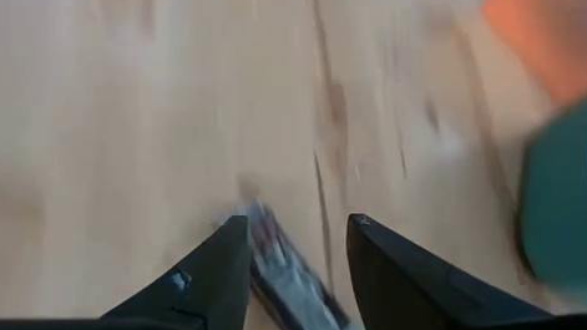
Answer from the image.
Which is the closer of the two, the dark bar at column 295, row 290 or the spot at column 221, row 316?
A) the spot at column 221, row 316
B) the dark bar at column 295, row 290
A)
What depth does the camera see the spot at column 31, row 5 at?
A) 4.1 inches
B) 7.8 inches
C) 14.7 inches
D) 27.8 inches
B)
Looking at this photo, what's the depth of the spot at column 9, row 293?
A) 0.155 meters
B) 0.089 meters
A)
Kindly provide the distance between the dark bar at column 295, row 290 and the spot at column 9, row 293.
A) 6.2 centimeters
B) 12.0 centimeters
B)
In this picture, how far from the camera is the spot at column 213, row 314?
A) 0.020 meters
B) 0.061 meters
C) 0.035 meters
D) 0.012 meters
B)
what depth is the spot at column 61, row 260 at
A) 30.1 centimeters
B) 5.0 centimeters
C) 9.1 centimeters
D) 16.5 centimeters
D)
